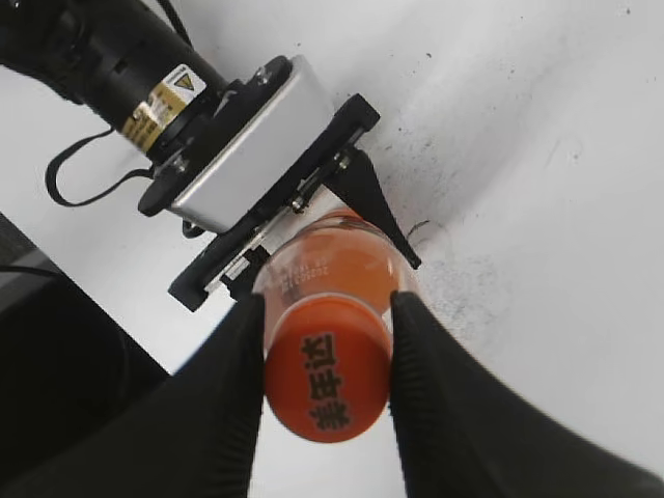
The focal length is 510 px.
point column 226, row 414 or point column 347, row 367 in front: point column 226, row 414
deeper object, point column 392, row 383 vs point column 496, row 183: point column 496, row 183
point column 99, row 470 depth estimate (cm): 6.0
